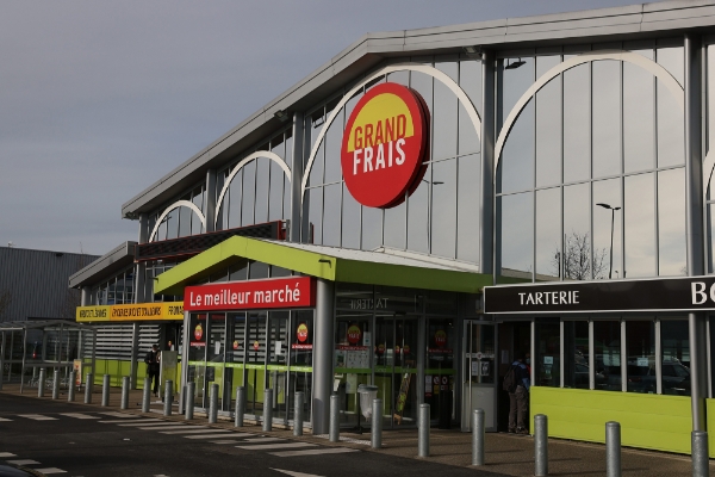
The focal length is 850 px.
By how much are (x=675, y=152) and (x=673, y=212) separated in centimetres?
124

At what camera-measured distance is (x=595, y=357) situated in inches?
685

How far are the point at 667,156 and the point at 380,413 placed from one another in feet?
25.0

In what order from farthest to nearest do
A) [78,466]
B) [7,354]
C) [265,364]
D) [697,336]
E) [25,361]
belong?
[7,354], [25,361], [265,364], [697,336], [78,466]

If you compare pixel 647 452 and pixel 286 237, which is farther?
pixel 286 237

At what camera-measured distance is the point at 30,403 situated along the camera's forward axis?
24.8 meters

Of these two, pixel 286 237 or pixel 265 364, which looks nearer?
pixel 265 364

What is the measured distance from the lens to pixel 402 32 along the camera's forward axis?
2216 cm

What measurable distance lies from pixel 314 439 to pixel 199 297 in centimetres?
656

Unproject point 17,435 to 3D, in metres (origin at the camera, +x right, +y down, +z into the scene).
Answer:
(-6.63, 3.85, 16.55)

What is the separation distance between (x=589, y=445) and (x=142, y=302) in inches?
862

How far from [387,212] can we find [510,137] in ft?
13.6

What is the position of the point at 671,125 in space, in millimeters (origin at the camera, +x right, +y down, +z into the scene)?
(6262, -2246, 16922)

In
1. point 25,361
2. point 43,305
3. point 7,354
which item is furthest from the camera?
point 43,305

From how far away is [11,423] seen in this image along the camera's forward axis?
18766 millimetres

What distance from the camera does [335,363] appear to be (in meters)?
17.8

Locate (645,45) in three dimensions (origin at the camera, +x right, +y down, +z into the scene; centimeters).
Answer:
(601, -402, 1772)

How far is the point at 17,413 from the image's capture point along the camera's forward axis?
70.2 feet

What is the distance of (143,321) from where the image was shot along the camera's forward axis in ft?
107

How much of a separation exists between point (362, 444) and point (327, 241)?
9237mm

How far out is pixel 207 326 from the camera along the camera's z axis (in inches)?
869

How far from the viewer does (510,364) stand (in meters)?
19.3

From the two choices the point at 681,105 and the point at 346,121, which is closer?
the point at 681,105
